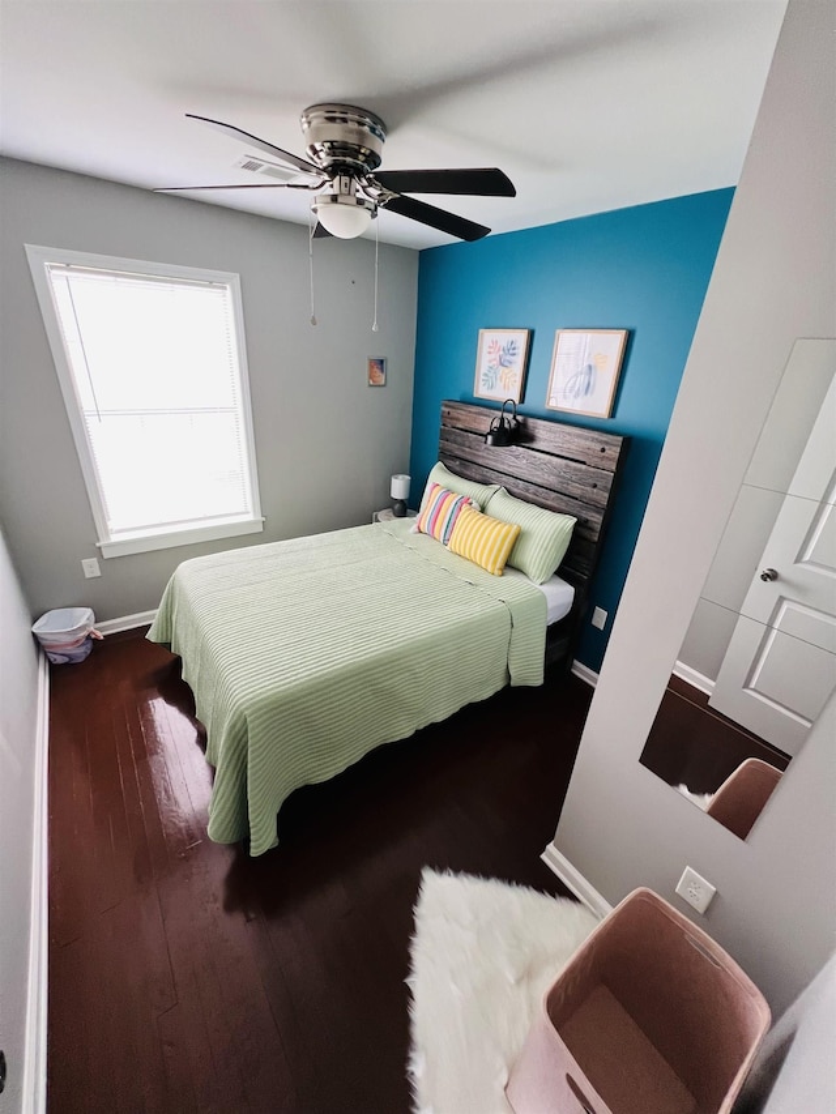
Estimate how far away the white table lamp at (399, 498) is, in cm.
377.5
